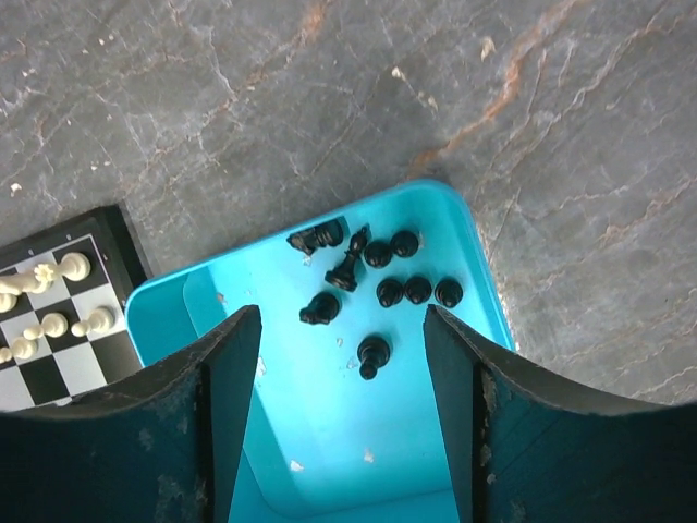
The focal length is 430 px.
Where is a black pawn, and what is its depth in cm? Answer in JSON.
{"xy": [449, 293], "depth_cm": 23.4}
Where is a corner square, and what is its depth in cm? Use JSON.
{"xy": [41, 376], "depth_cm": 28.9}
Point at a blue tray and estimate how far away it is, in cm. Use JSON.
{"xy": [338, 441], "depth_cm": 27.2}
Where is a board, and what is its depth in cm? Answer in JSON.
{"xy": [69, 365], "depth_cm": 28.4}
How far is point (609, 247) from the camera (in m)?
0.23
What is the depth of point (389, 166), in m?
0.24
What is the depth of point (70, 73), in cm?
26.8
